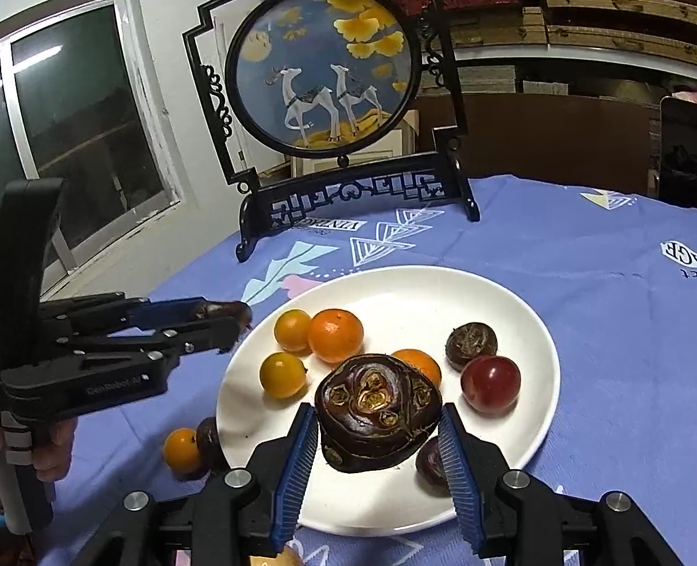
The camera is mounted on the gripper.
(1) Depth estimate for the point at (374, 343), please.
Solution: 305mm
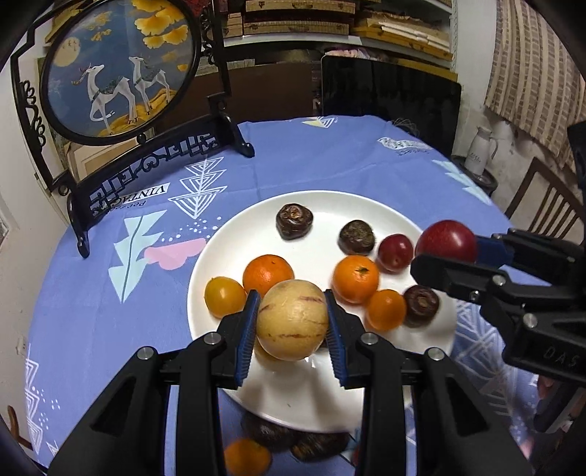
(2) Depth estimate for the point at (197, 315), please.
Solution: 173mm
